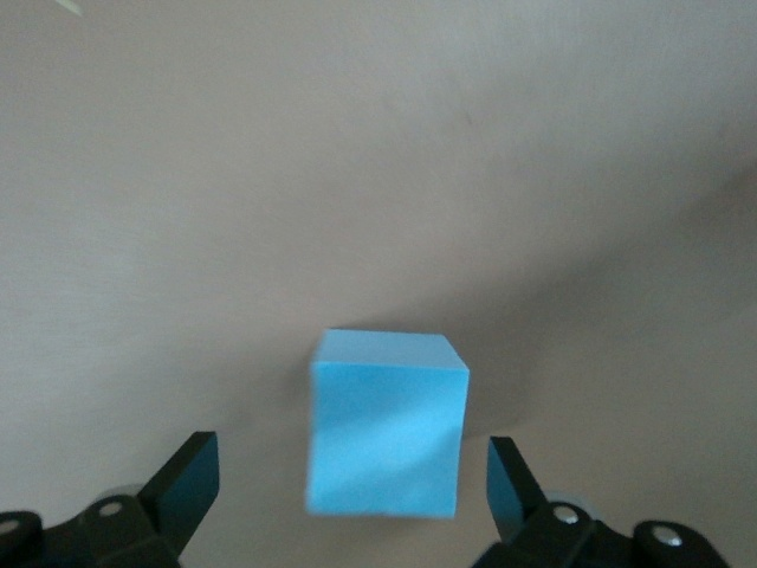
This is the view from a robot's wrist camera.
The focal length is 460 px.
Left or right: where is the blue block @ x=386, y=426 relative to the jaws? right
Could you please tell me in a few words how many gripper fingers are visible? Two gripper fingers.
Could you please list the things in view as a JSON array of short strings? ["blue block", "black gripper fingers", "plain greyish surface"]
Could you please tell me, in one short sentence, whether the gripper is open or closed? The gripper is open.
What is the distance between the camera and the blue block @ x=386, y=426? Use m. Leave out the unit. 0.166
